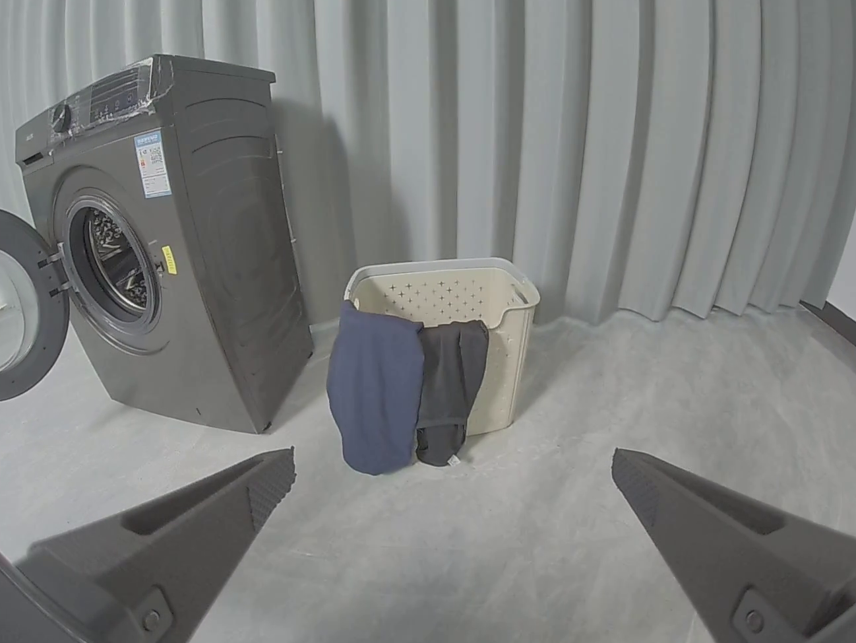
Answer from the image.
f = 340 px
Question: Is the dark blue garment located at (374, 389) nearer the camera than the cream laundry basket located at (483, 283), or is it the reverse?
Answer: The dark blue garment, it seems.

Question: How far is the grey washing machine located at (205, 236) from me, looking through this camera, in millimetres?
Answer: Somewhere near 564 mm.

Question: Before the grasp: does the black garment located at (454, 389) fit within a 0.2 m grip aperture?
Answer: Yes

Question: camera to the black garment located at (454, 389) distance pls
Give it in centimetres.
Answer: About 61.9 cm from the camera.

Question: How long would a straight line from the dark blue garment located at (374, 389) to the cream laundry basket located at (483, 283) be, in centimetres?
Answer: Roughly 39.7 cm.

